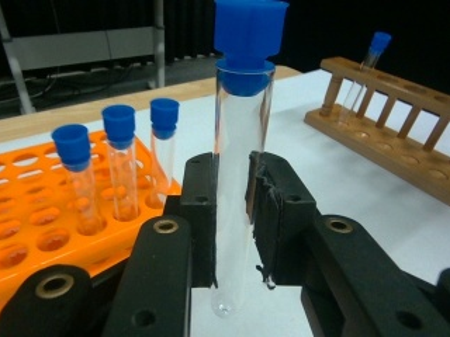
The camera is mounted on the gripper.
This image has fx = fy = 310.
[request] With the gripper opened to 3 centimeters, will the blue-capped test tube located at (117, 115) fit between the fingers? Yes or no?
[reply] yes
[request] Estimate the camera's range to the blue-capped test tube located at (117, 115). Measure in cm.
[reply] 14.9
